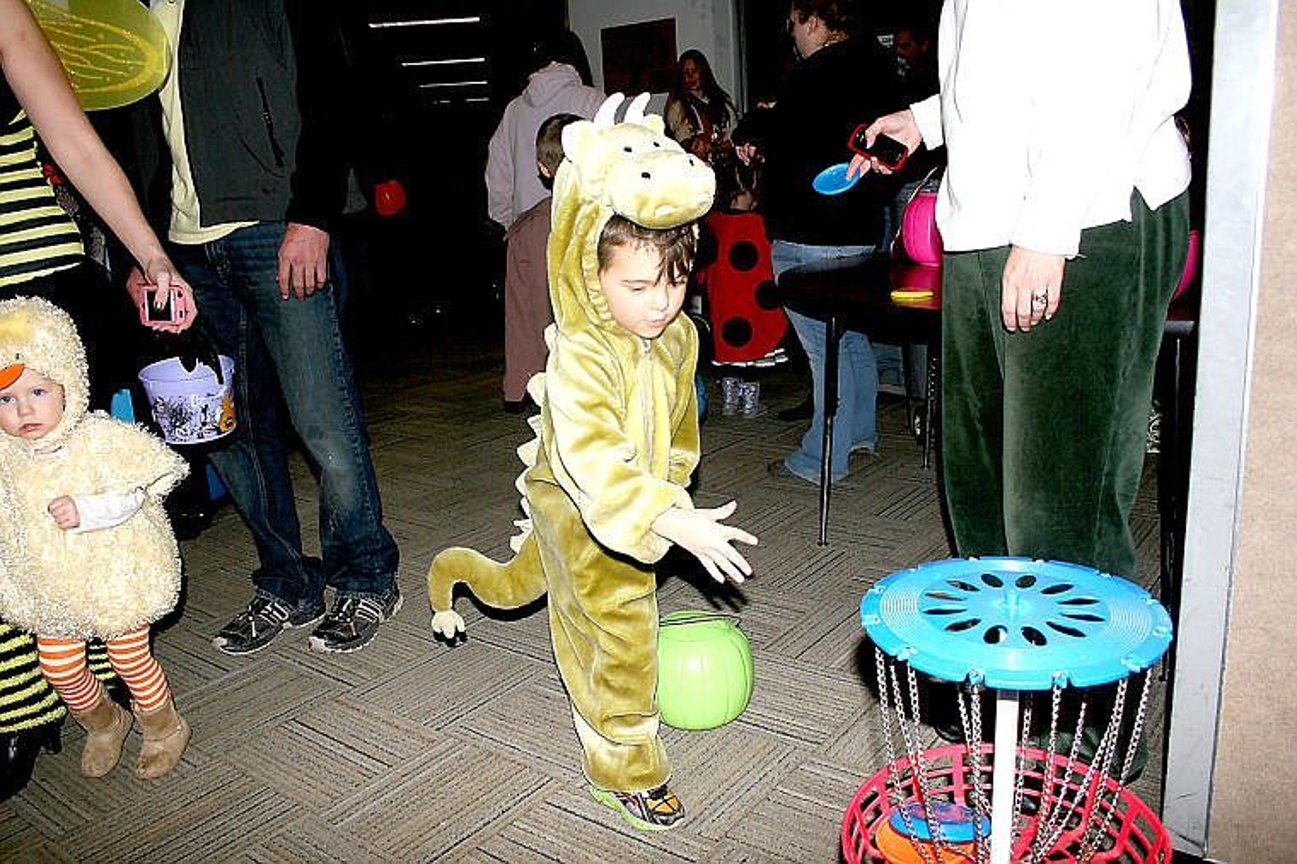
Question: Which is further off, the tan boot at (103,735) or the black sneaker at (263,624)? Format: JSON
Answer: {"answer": "black sneaker"}

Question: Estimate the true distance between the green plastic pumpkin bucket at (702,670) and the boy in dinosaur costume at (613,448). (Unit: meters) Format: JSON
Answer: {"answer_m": 0.591}

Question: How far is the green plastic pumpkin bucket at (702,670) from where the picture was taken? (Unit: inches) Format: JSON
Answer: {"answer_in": 101.0}

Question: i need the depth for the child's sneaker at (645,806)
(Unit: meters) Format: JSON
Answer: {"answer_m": 2.360}

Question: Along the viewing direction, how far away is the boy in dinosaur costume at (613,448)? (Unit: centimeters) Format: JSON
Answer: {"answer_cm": 214.1}

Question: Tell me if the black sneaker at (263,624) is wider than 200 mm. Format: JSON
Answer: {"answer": false}

